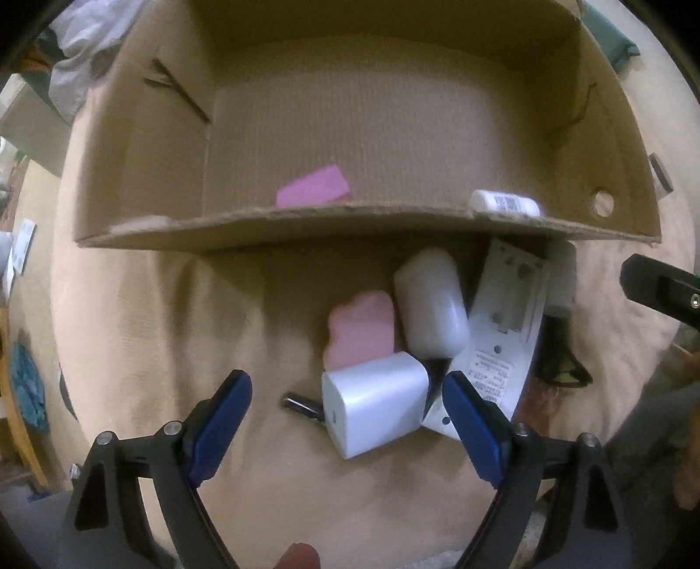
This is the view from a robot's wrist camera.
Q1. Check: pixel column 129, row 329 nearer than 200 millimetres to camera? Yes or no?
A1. yes

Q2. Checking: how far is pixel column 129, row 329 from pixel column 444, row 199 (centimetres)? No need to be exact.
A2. That's roughly 22 centimetres.

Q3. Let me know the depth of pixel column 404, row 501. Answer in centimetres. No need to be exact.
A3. I'd say 13 centimetres.

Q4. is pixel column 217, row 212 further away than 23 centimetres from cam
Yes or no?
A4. no

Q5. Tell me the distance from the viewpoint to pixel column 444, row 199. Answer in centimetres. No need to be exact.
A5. It's roughly 15 centimetres from the lens.

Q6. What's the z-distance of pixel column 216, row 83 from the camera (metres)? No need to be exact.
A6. 0.13 metres or so.

